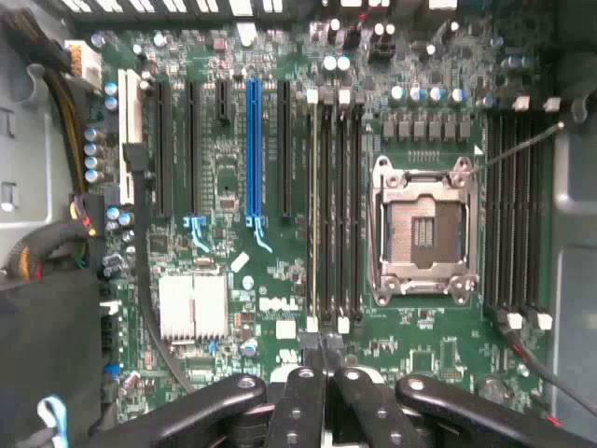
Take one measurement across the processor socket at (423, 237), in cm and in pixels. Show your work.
True size ≈ 8.5 cm
Edge pixels: (423, 171), (423, 293)
Apparent size = 293 - 171 = 122 px
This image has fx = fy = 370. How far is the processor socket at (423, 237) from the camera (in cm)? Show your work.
Distance = focal length · true size / apparent size = 370 · 8.5 / 122 = 25.8 cm
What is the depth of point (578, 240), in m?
0.237
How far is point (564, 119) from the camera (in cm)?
24.9
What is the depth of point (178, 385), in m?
0.260
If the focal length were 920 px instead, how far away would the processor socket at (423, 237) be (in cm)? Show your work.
Distance = focal length · true size / apparent size = 920 · 8.5 / 122 = 64.1 cm
